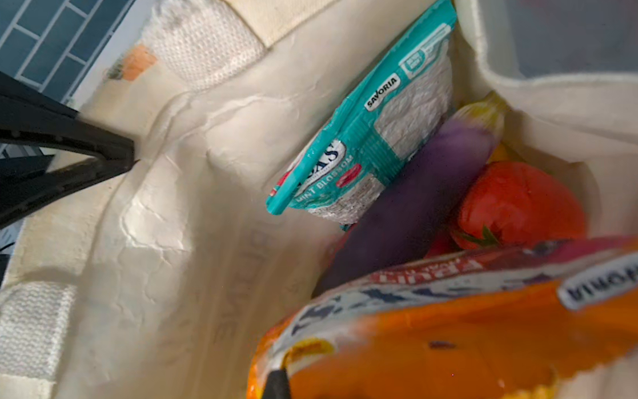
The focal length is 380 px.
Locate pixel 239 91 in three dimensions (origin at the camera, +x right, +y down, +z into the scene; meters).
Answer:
(-0.034, -0.043, 0.158)

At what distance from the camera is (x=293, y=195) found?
207 mm

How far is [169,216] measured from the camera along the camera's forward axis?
0.617ft

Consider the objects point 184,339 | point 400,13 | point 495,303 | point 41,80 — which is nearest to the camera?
point 495,303

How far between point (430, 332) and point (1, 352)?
0.566 ft

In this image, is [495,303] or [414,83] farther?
[414,83]

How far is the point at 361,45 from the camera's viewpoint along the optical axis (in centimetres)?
15.8

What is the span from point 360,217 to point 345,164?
0.048m

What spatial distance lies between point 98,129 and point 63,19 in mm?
524

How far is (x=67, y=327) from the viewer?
6.50 inches

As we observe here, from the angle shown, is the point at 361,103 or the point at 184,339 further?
the point at 184,339

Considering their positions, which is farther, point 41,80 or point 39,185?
point 41,80

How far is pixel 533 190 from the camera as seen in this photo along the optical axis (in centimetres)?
23.1

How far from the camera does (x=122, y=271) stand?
18.3cm

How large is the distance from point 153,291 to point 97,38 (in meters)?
0.543

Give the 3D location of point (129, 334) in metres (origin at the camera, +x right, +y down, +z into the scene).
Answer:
(-0.095, 0.063, 0.190)

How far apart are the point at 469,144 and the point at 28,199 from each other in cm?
22.6

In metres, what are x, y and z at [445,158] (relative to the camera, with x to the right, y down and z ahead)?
(0.074, -0.024, 0.238)

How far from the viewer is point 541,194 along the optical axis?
0.230m

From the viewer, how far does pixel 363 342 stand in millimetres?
92

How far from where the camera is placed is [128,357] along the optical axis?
0.635 ft

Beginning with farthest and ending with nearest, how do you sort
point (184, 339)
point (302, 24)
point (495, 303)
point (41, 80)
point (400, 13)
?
point (41, 80) > point (184, 339) > point (400, 13) > point (302, 24) > point (495, 303)

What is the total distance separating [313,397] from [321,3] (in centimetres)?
10.8
